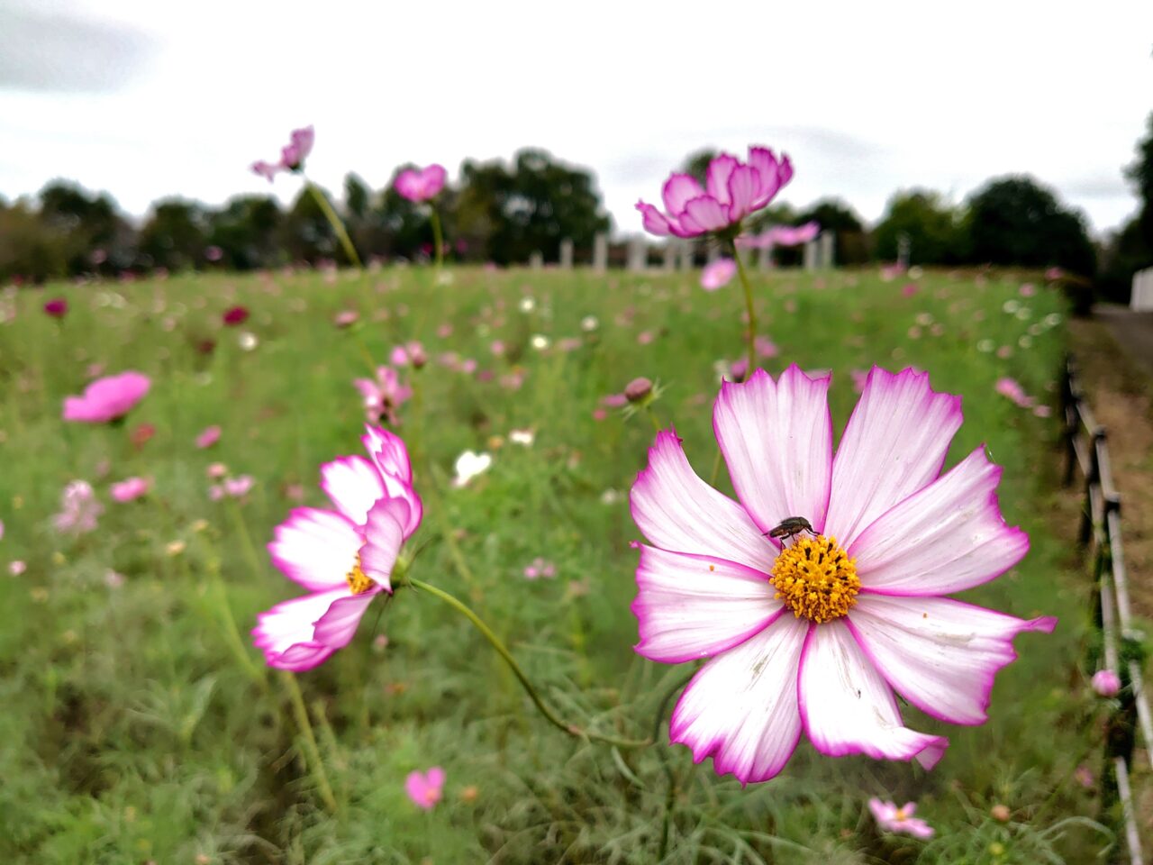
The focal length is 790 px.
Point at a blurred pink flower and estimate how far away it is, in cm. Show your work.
Position in the image: (340, 552)
Opposite edges: (280, 668), (398, 440)
Span in pixels = √((398 − 280)² + (668 − 440)²) = 257 px
Physical span ≈ 5.8 cm
Depth = focal length × physical span / span in pixels = 790 × 5.8 / 257 = 17.8 cm
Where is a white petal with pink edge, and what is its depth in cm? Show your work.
Position in the image: (939, 651)
Opposite edges: (850, 627), (1009, 662)
Span in pixels = √((1009 − 850)² + (662 − 627)²) = 163 px
Physical span ≈ 2.6 cm
Depth = focal length × physical span / span in pixels = 790 × 2.6 / 163 = 12.6 cm
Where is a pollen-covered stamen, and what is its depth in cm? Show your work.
Position in the image: (815, 579)
Opposite edges: (782, 549), (848, 609)
Span in pixels = √((848 − 782)² + (609 − 549)²) = 89 px
Physical span ≈ 1.6 cm
Depth = focal length × physical span / span in pixels = 790 × 1.6 / 89 = 14.2 cm
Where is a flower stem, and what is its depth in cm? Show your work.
Position in the image: (520, 670)
Opposite edges: (403, 578), (642, 746)
Span in pixels = √((642 − 403)² + (746 − 578)²) = 292 px
Physical span ≈ 5.6 cm
Depth = focal length × physical span / span in pixels = 790 × 5.6 / 292 = 15.2 cm
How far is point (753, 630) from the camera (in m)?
0.139
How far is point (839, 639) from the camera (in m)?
0.142
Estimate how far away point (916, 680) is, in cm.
12.8
